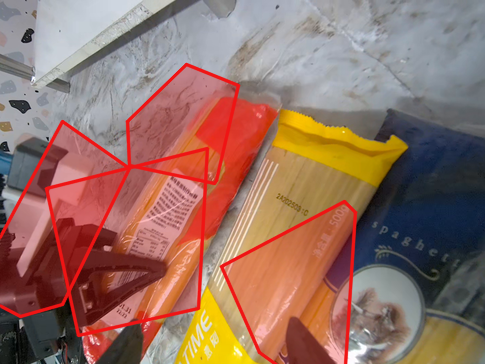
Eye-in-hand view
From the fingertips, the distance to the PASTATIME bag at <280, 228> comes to 8.4 centimetres.
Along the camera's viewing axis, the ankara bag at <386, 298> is 11.9 centimetres out.
